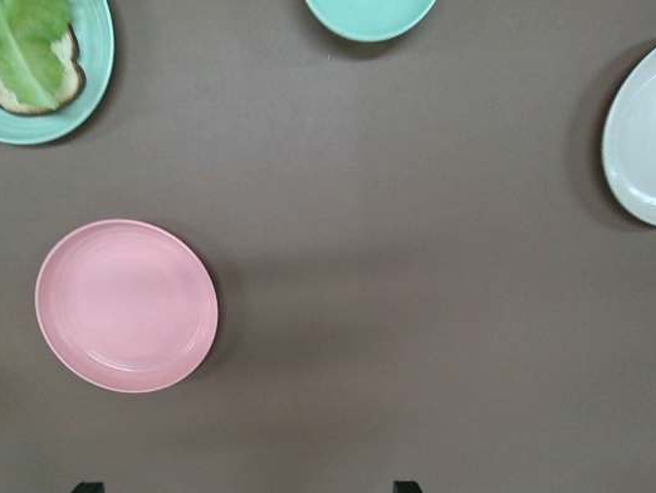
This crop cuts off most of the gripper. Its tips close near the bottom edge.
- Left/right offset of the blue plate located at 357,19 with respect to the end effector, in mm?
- I'd say 81 millimetres right.
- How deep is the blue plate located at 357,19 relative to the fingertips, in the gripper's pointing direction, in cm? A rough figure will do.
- 32 centimetres or so.
